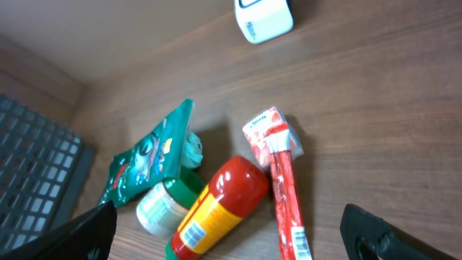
### how far do I still have to push forward to be even with the green packet
23.6 centimetres from the fingertips.

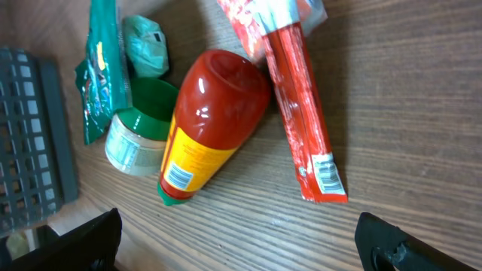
### how far do I still have to push forward to be even with the green packet
14.6 centimetres from the fingertips.

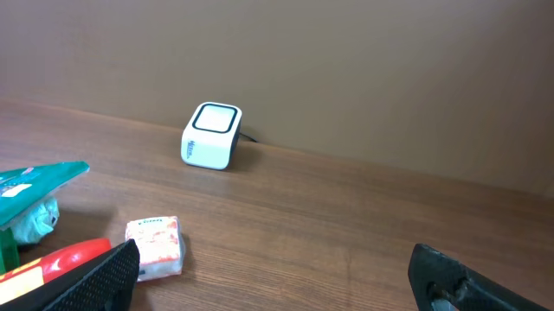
### how far do I still have to push forward to be even with the green packet
17.4 centimetres from the fingertips.

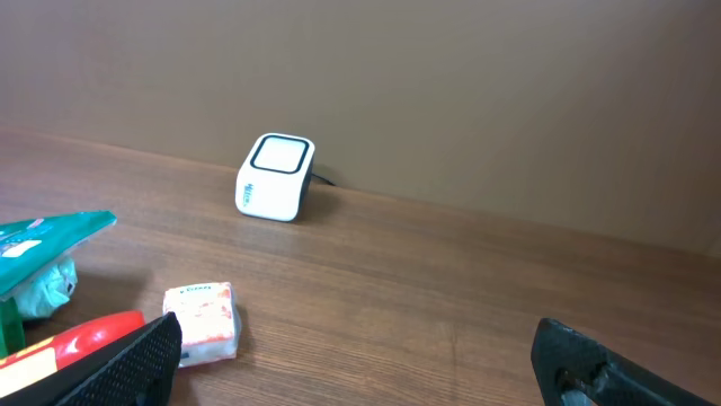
### how far do I still have to push forward to be even with the green packet
17.4 centimetres from the fingertips.

